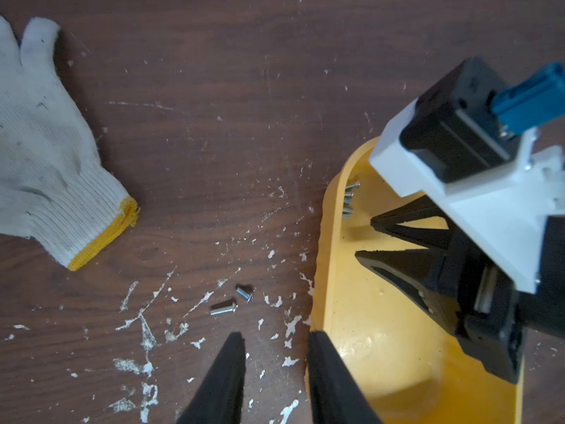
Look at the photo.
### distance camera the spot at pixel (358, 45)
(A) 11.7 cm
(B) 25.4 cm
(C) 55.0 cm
(B)

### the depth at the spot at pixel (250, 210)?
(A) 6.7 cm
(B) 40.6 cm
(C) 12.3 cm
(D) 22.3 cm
(D)

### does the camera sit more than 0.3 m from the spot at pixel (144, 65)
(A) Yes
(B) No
(B)

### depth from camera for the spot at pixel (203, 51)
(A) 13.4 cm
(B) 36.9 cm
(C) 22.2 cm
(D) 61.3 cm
(C)

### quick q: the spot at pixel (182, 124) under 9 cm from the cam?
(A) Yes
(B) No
(B)

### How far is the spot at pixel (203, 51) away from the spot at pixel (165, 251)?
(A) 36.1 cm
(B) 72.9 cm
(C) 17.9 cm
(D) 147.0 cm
(C)

